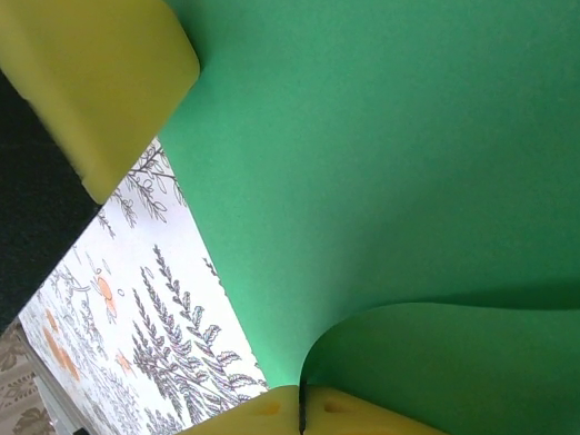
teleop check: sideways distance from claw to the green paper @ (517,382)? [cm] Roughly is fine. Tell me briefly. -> 3 cm right to line up with the green paper @ (517,382).
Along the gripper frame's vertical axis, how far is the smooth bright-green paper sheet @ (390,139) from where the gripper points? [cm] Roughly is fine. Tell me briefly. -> Looks like 6 cm up.
